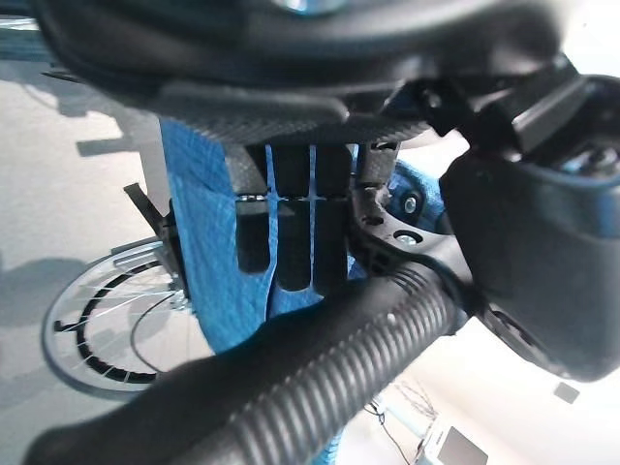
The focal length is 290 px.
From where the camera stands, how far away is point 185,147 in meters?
0.263

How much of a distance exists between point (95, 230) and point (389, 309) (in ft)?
2.903

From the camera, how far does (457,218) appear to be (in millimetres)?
73

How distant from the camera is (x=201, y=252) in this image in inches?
11.91

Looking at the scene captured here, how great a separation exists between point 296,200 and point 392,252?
1.96 inches

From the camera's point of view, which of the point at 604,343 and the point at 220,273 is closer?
the point at 604,343

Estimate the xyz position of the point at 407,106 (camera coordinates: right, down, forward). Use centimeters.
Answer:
(2.0, -3.3, 7.0)

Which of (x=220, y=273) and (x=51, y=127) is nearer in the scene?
(x=220, y=273)

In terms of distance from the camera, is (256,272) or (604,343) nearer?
(604,343)

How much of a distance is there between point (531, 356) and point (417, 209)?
89 millimetres

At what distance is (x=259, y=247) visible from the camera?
0.438 ft

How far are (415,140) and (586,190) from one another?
0.087 m

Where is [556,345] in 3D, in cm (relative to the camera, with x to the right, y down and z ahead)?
(5.4, 2.4, 6.8)

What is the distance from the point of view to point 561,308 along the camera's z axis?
0.063m

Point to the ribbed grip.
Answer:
[320,377]

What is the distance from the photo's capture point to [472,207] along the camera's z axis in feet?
0.222

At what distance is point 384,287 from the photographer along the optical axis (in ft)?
0.237

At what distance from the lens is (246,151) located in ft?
0.387
